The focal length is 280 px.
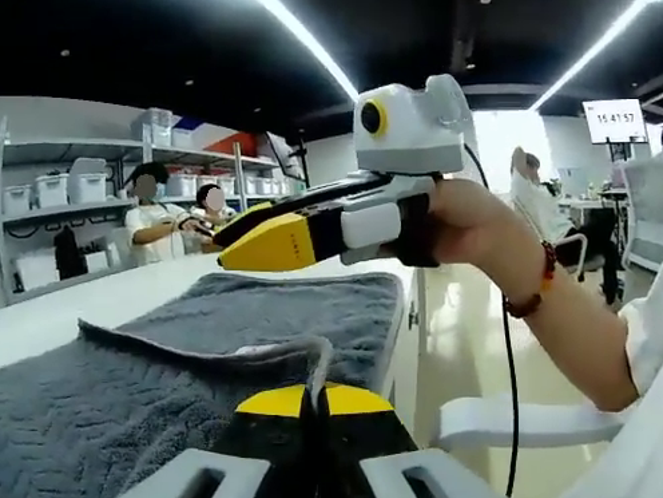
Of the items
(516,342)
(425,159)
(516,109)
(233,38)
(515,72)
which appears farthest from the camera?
(516,109)

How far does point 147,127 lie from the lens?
2.145m

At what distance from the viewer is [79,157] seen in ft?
5.671

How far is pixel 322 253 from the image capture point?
0.490ft

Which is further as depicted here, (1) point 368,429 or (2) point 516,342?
(2) point 516,342

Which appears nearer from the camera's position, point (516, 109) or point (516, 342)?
point (516, 342)

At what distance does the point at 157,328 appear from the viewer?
0.273 m

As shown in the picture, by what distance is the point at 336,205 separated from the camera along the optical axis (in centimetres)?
15.3

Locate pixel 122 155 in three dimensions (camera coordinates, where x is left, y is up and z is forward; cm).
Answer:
(212.0, 98.8, 220.5)

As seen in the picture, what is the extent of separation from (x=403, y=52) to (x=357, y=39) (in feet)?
2.519

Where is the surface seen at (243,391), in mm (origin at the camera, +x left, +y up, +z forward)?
(52, -86, 149)

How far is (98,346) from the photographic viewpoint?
20.1 centimetres

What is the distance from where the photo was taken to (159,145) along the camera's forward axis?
2.343 m

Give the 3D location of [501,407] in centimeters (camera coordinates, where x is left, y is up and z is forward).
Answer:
(-18.5, -16.3, 22.4)

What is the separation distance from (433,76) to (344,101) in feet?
16.007

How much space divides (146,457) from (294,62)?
372.3 cm

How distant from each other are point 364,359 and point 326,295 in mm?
167

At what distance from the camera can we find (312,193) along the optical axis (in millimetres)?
201

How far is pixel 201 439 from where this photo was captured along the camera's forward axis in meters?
0.105

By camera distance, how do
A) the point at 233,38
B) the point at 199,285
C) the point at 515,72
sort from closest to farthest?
1. the point at 199,285
2. the point at 233,38
3. the point at 515,72

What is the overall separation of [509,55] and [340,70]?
2.590m

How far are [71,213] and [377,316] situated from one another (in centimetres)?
255.6

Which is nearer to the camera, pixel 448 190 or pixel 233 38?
pixel 448 190
